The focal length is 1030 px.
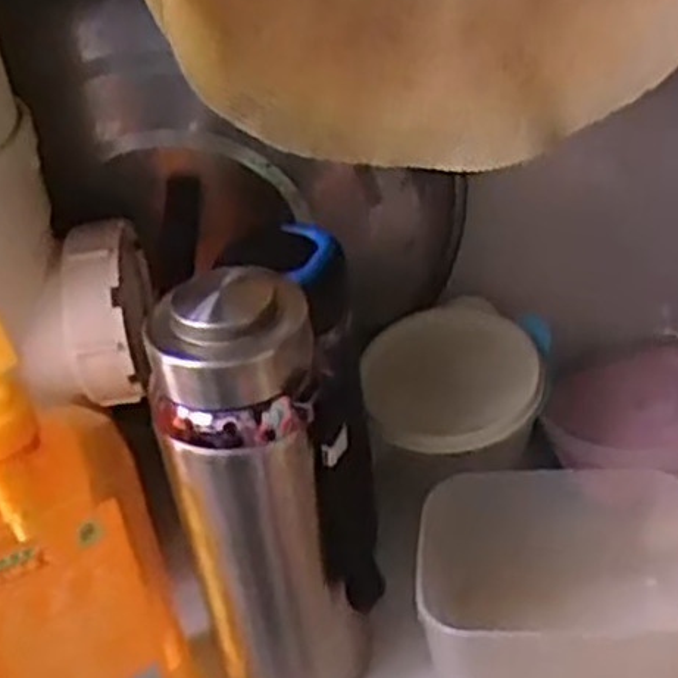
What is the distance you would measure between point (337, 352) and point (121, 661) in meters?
0.176

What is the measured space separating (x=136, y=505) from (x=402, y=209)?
23.9 centimetres

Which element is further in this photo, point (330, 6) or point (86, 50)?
point (86, 50)

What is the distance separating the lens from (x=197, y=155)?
0.559 m

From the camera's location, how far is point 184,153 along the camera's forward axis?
560 mm

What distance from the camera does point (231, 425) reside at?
444 mm

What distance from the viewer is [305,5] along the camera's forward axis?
43.2 cm

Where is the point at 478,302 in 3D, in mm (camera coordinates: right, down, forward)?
(88, -23, 646)

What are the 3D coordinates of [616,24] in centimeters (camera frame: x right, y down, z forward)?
(12.6, -14.4, 44.8)

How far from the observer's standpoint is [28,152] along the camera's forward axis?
1.642 feet

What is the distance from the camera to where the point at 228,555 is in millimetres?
486

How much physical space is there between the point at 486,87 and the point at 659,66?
0.266ft

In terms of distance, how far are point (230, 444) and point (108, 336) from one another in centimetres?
10.2

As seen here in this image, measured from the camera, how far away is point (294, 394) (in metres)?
0.452

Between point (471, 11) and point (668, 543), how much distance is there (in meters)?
0.328

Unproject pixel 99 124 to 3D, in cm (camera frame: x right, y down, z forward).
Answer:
(-12.6, -11.4, 55.4)

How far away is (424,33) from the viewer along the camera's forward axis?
1.475 feet

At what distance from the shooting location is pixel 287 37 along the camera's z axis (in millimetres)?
439

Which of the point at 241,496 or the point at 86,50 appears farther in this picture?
the point at 86,50

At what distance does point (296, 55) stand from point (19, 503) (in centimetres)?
22.3
